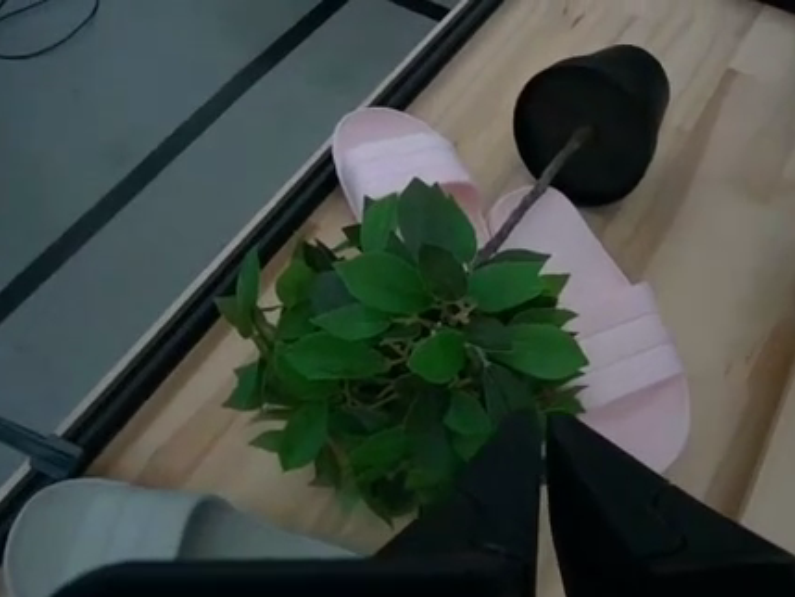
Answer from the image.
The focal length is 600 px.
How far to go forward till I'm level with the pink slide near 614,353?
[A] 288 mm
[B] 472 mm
[A]
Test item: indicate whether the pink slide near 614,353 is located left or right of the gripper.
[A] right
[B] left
[A]
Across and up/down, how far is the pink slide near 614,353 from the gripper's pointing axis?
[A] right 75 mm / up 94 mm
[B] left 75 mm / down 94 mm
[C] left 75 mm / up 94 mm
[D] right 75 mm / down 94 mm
[D]
